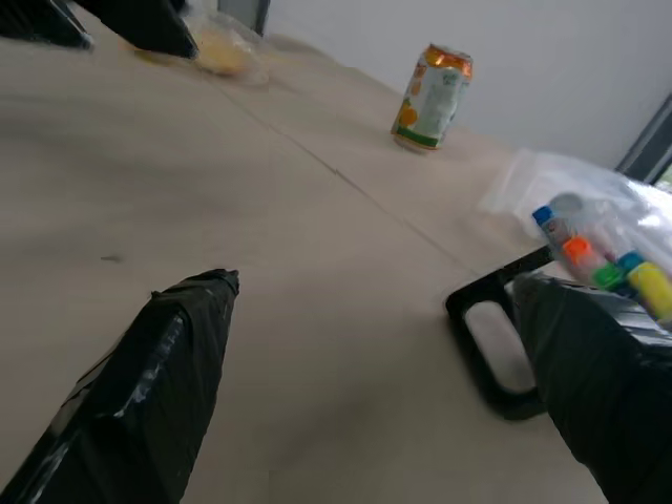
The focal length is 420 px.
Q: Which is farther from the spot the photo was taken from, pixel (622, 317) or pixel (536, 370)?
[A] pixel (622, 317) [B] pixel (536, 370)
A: B
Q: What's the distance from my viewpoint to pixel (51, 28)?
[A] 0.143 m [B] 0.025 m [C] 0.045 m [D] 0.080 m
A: A
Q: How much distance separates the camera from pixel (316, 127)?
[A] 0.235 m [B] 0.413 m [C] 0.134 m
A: B
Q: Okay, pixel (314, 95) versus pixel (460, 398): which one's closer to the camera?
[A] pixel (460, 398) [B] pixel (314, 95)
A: A
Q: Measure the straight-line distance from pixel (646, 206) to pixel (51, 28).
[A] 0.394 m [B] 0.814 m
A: A
